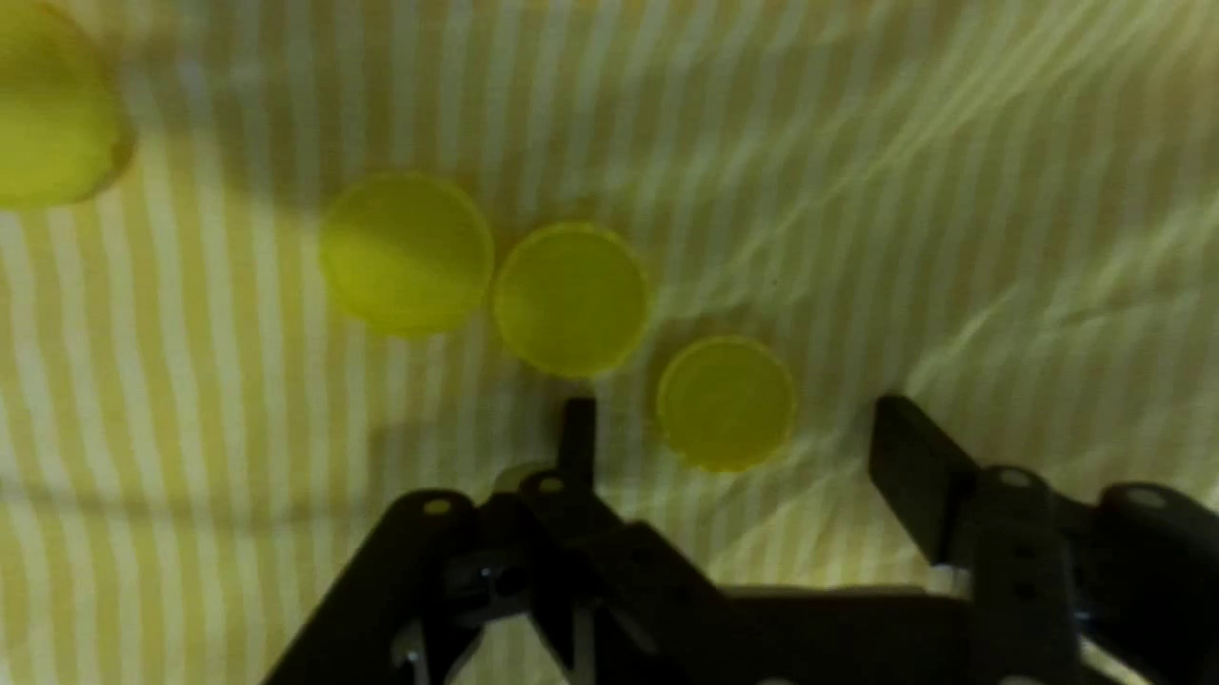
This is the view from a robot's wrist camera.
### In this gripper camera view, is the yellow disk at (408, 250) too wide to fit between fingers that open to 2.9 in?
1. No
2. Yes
1. No

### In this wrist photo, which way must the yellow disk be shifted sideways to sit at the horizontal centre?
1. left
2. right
2. right

